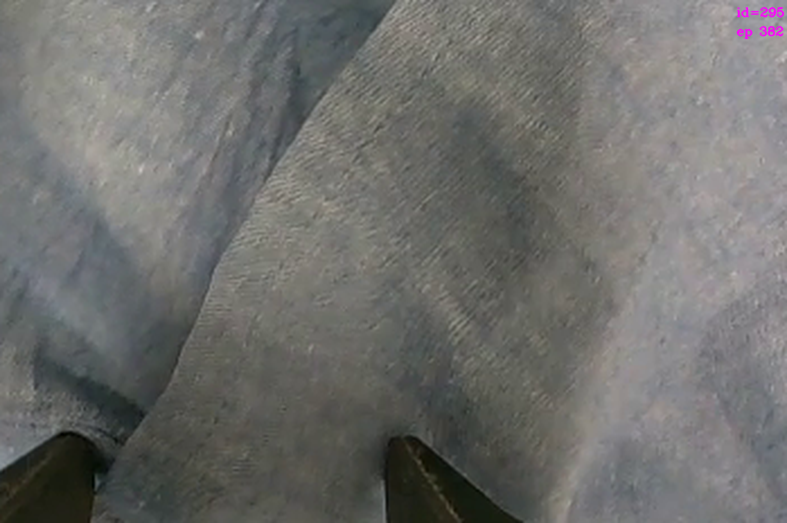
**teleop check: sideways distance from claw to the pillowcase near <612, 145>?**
Approximately 6 cm right.

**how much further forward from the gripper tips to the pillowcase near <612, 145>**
3 cm or so.

